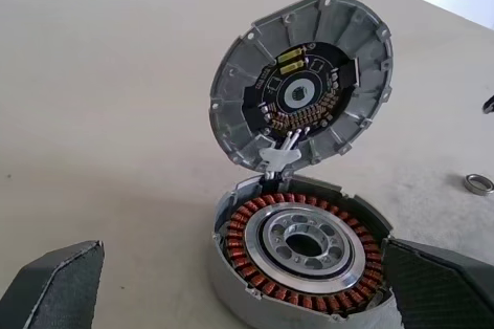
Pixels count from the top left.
Q: Is the breadth of the lid near (299, 86) smaller than 40 mm? (yes/no)
A: no
Q: Let me know the depth of the lid near (299, 86). (Unit: mm)
A: That's 177 mm.
